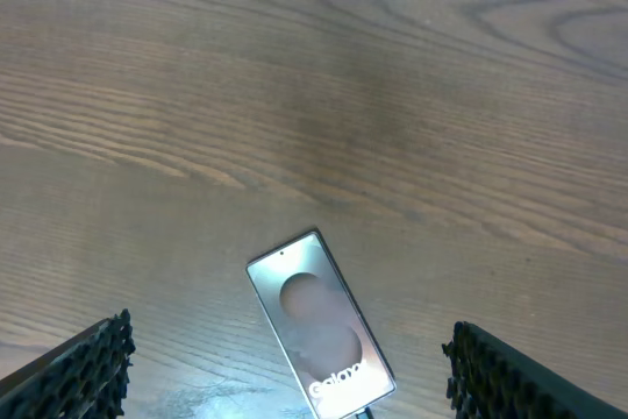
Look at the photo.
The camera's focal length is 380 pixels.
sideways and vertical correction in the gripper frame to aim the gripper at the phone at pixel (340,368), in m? The gripper should go 0.039 meters right and 0.213 meters down.
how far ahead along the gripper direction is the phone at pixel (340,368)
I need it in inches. Still 7.0 inches.
